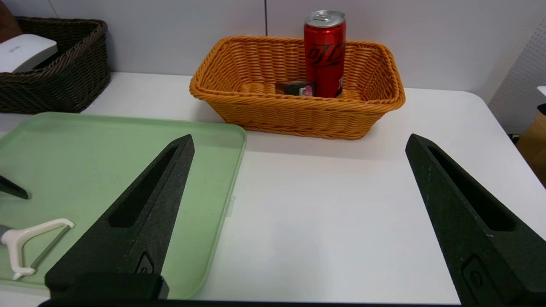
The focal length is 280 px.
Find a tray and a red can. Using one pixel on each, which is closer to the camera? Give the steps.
Tray: at (74, 156), depth ~ 40.9 cm
Red can: at (325, 27), depth ~ 34.7 cm
Depths: 34.7 < 40.9
Answer: red can
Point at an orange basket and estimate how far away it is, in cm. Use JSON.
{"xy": [249, 62], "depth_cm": 51.3}
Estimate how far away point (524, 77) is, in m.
1.239
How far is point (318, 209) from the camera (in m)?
0.339
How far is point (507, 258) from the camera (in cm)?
6.7
